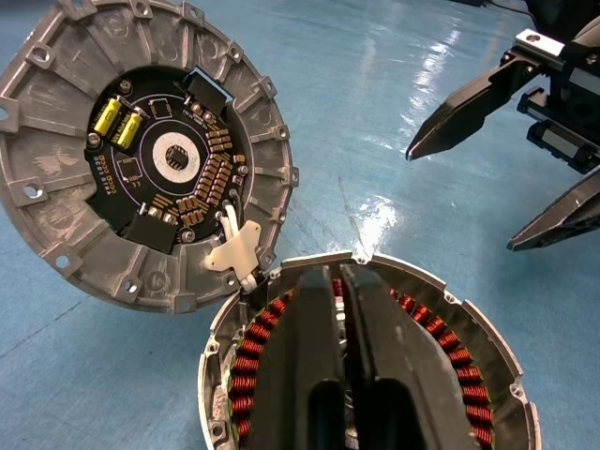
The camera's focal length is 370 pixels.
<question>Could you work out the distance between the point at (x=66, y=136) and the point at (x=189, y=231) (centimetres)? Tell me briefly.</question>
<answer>About 4.3 centimeters, straight-line.</answer>
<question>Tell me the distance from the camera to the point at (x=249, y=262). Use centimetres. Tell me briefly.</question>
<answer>Around 12.6 centimeters.</answer>
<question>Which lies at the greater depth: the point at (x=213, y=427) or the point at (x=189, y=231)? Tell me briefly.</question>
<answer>The point at (x=189, y=231), by depth.</answer>
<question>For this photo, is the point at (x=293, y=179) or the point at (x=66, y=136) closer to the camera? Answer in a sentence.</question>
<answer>That would be the point at (x=66, y=136).</answer>
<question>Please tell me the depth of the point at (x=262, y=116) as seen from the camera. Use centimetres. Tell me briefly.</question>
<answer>13.4 centimeters, roughly.</answer>
